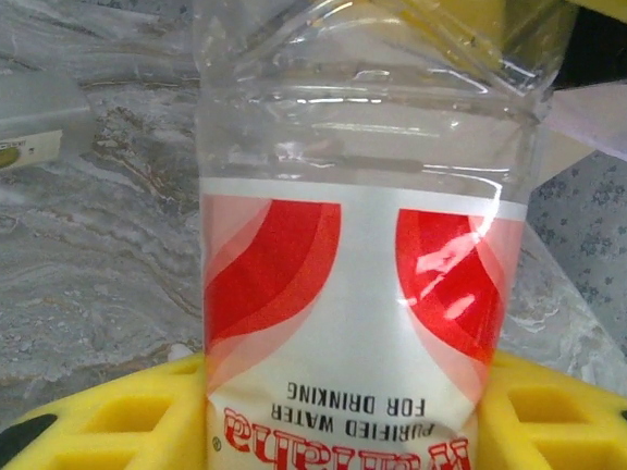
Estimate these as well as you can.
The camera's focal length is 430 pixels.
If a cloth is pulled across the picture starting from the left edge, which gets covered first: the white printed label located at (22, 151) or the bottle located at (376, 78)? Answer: the white printed label
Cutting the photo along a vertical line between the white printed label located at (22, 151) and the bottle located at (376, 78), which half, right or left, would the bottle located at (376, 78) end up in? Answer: right
